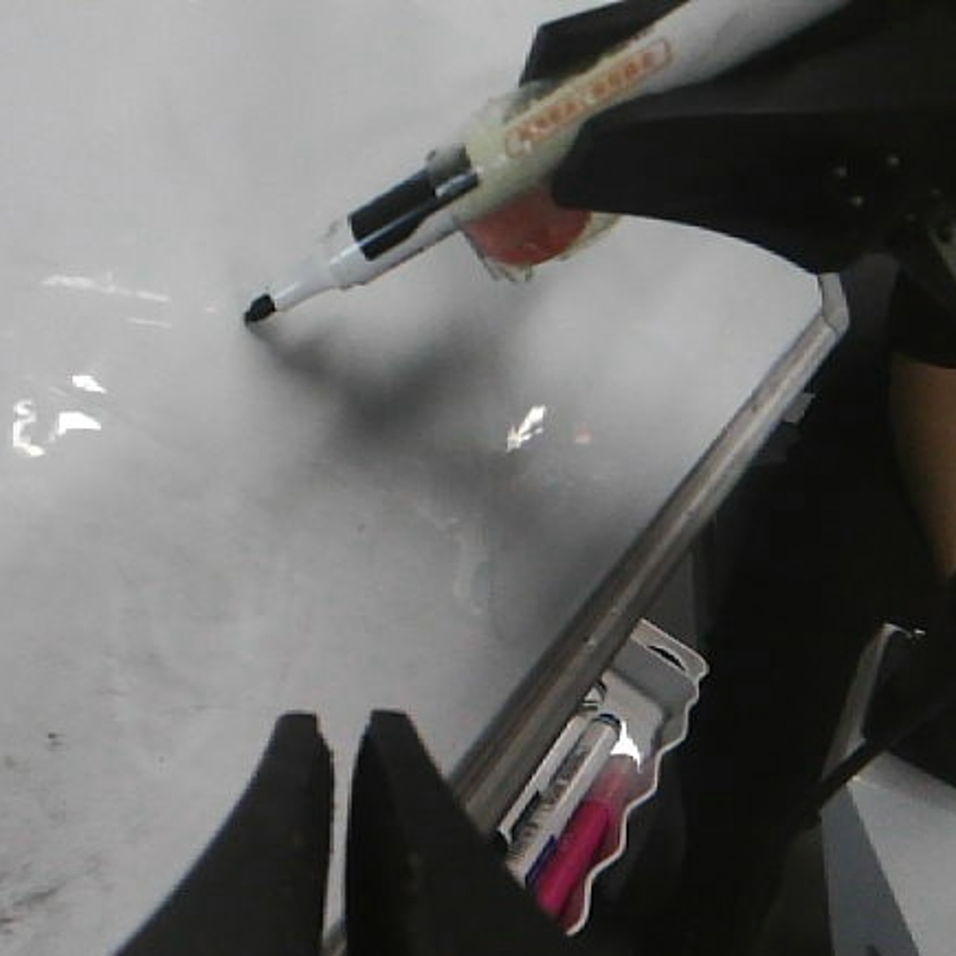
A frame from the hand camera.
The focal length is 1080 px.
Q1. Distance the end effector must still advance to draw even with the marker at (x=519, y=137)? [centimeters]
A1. 12.5 centimeters

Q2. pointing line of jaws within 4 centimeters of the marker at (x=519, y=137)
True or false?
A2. false

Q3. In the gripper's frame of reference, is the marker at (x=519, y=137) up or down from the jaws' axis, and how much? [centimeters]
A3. up: 6.1 centimeters

